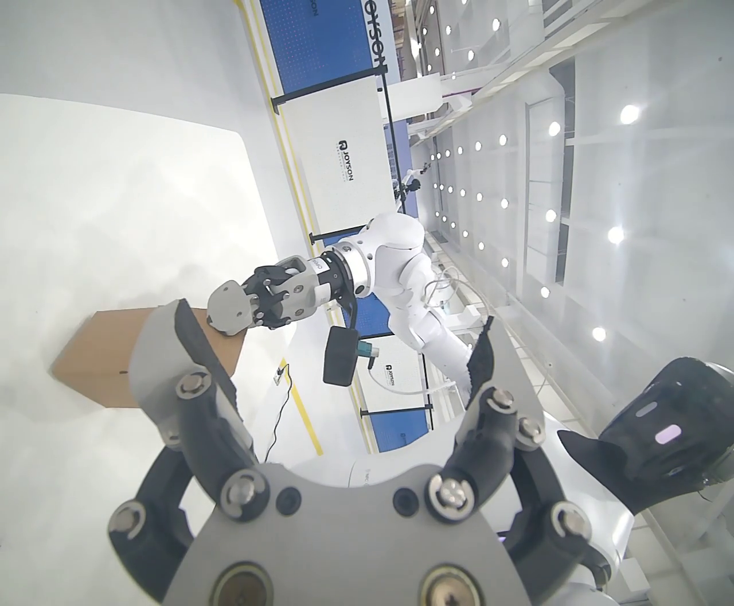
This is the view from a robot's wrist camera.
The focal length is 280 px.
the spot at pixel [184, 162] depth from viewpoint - 19 in
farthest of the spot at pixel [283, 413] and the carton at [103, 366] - The spot at pixel [283, 413]
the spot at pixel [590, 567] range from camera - 13 in
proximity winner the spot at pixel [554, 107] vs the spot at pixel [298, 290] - The spot at pixel [298, 290]
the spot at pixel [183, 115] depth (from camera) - 54 in
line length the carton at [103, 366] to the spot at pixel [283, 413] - 76 in
